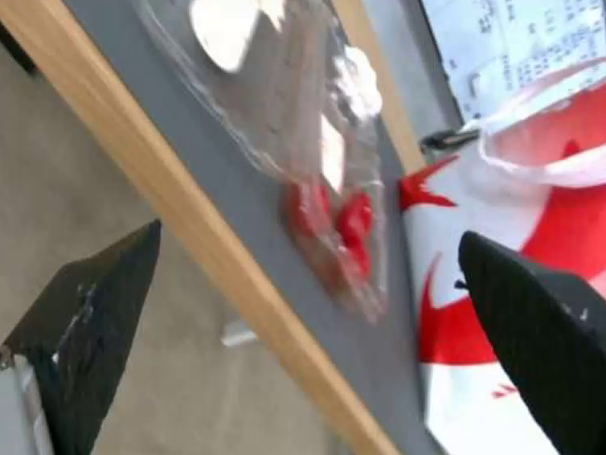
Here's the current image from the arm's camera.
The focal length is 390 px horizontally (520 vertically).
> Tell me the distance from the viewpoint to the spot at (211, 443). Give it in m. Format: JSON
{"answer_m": 1.043}
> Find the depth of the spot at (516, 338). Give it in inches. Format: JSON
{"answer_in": 3.9}
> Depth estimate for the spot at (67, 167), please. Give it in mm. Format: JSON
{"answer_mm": 903}
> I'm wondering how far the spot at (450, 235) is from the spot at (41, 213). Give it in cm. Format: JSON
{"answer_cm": 81.7}
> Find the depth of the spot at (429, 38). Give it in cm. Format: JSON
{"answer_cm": 315.1}
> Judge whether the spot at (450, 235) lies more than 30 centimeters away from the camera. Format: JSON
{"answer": true}
